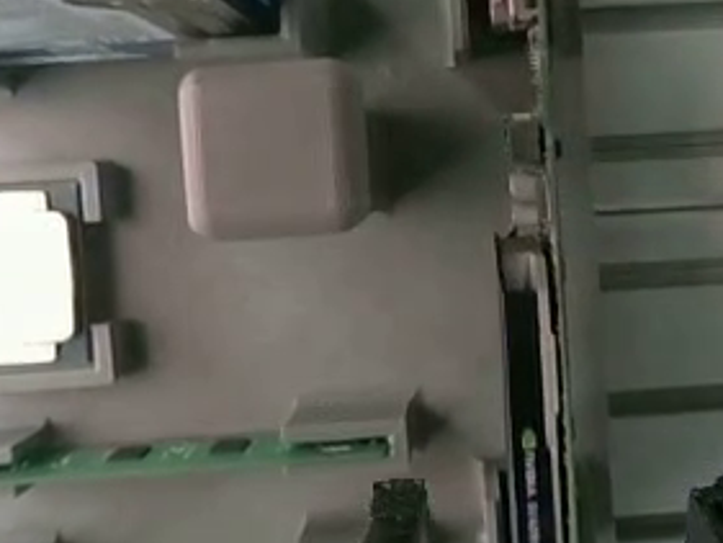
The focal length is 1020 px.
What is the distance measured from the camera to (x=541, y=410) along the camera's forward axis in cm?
23.3

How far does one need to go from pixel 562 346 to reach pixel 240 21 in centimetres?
11.4

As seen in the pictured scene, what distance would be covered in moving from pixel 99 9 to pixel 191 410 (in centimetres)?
13.5

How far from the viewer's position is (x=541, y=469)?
0.235m

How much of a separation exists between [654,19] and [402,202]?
0.316 feet

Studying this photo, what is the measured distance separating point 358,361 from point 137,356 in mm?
67

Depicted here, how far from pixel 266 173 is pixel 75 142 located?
0.539 ft

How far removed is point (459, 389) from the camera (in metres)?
0.312

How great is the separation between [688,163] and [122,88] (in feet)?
0.570

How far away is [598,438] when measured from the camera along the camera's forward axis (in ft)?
1.019

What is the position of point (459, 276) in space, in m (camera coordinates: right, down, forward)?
(0.030, 0.001, 0.309)

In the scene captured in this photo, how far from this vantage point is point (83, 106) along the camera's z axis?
316 mm

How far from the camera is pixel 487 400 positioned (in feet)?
1.022

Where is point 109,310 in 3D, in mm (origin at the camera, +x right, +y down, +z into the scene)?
(-74, 11, 319)

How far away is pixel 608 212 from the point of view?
307mm

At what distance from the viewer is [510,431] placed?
0.236 m

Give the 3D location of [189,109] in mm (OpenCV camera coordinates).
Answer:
(-28, -27, 172)

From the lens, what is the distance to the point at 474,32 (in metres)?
0.280
